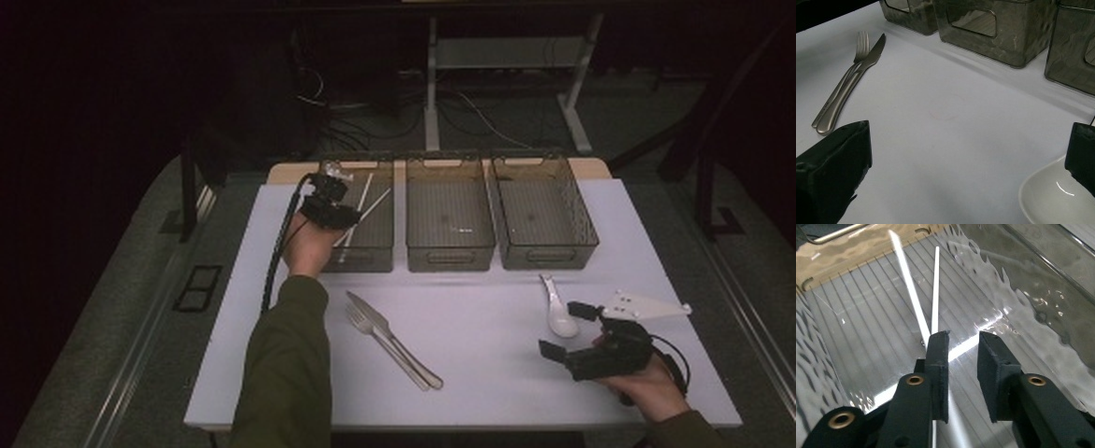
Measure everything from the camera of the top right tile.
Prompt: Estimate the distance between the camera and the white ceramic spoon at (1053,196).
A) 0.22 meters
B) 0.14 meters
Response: B

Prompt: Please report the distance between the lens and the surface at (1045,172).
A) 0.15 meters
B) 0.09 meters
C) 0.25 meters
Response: A

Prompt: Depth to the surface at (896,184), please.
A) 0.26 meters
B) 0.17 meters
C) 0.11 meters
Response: B

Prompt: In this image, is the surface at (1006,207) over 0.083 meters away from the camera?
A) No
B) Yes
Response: B

